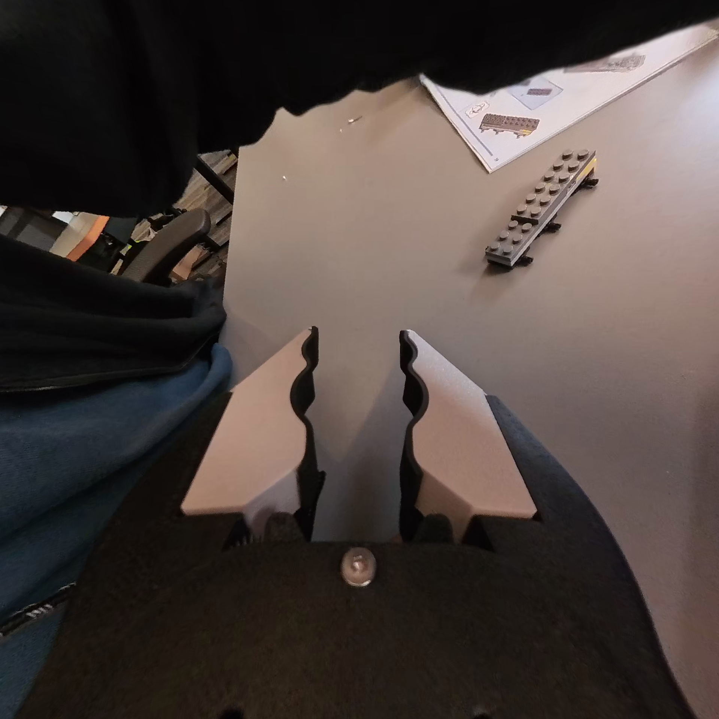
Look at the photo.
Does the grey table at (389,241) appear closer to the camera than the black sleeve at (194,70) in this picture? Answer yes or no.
No
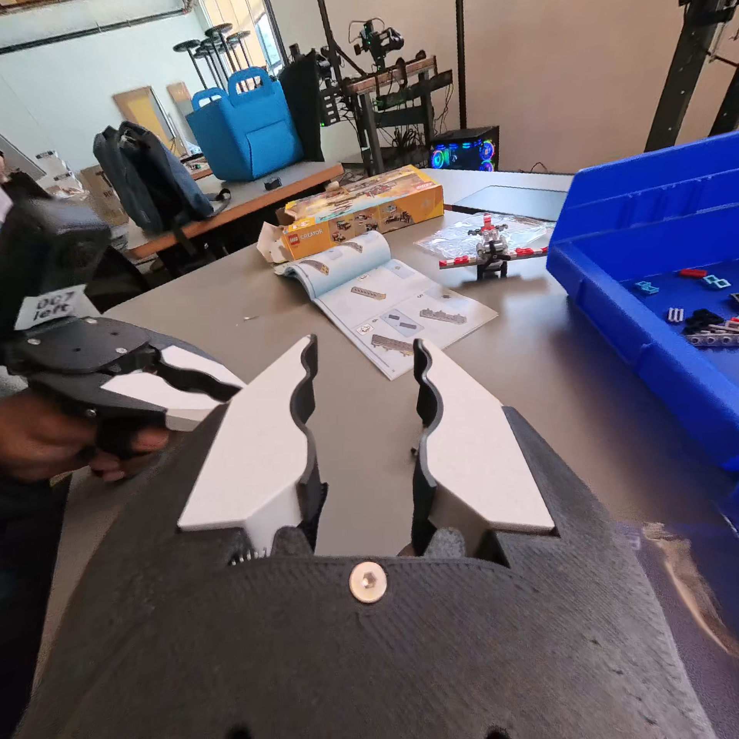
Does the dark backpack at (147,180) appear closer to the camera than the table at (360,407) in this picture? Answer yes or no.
No
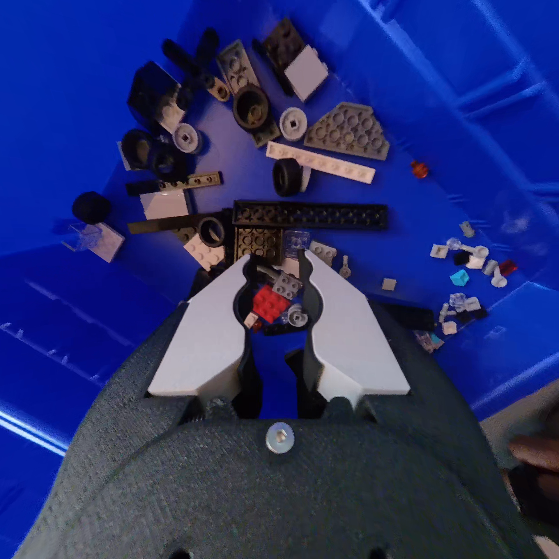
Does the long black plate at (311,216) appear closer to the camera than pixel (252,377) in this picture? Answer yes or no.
Yes
